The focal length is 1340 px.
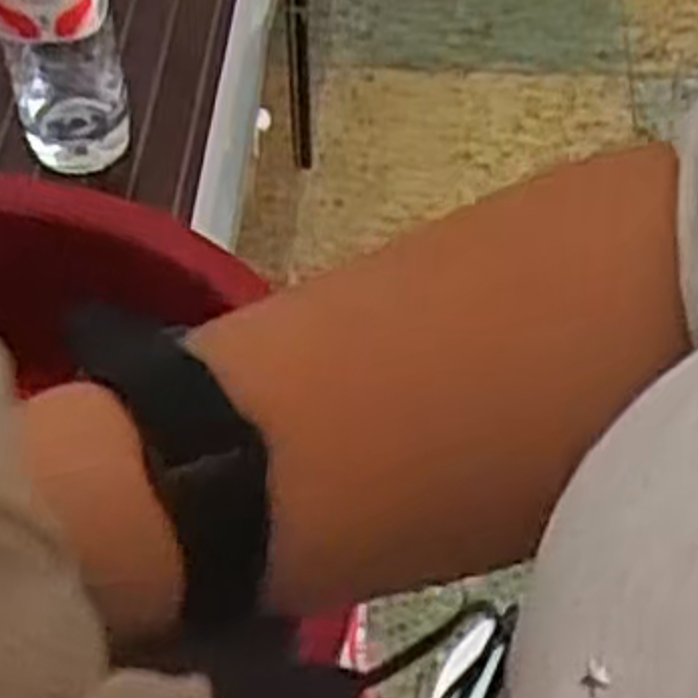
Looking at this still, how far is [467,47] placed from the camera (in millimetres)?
2505

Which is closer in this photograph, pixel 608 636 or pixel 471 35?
pixel 608 636

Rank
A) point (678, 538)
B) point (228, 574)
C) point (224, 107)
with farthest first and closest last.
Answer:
point (224, 107) → point (228, 574) → point (678, 538)

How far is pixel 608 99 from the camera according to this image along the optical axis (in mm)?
2359

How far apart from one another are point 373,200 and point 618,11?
2.106ft

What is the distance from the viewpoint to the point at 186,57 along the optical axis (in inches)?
43.63

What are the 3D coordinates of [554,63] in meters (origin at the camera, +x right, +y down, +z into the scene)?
(0.378, -0.527, 2.465)

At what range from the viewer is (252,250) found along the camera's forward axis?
6.733 feet

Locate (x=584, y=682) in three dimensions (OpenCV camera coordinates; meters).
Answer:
(0.041, 0.058, 0.232)

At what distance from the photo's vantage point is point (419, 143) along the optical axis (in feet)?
7.656

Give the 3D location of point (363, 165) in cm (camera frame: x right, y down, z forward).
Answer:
(2.4, -31.3, 228.2)

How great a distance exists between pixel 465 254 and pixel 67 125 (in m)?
0.565

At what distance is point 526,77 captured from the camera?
7.901 ft

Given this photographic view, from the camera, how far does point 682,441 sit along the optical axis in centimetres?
23.8

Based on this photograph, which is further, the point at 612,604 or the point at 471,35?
the point at 471,35

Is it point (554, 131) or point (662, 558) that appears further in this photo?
point (554, 131)

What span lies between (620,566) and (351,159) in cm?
208.3

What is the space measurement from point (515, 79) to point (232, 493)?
2189mm

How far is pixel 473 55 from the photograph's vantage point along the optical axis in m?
2.484

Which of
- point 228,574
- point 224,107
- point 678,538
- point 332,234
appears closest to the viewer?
point 678,538

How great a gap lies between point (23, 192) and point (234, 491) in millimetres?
367

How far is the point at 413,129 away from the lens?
2361 mm
